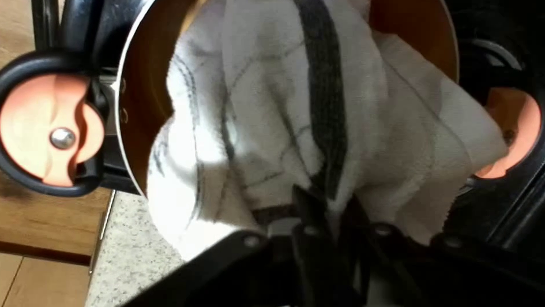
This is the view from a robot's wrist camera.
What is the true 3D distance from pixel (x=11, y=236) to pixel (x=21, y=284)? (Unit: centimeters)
Roughly 28.5 centimeters.
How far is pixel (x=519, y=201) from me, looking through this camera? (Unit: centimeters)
Roughly 51.9 centimeters.
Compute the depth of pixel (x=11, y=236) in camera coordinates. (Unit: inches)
It's 56.4 inches away.
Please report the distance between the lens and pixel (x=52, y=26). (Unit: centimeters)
Depth: 40.5 centimeters.
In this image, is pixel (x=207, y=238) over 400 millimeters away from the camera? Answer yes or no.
no
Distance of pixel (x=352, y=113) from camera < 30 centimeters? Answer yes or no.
yes
